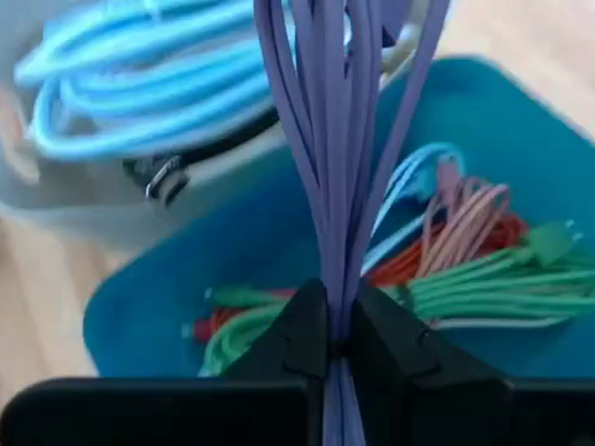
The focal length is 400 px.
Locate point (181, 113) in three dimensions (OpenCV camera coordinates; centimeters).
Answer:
(-4.8, -4.6, 16.7)

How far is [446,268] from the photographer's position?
17.7cm

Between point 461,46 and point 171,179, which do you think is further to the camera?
point 461,46

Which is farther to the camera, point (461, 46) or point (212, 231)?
point (461, 46)

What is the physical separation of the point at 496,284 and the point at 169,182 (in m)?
0.146

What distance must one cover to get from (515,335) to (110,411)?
0.603 ft

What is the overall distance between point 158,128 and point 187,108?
0.59 inches

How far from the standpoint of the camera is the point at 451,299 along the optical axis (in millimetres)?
168

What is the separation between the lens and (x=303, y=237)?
203 mm

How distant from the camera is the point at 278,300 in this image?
17.7 centimetres

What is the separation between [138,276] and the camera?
0.643ft

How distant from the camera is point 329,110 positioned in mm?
81

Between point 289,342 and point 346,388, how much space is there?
29 mm

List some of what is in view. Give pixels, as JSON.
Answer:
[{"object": "purple cable", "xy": [331, 266]}]

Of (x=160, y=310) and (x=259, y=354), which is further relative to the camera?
(x=160, y=310)

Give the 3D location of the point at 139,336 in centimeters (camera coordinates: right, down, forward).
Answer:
(-7.6, 5.5, 19.2)

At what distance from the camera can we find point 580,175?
201 millimetres

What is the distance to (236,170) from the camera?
175 millimetres
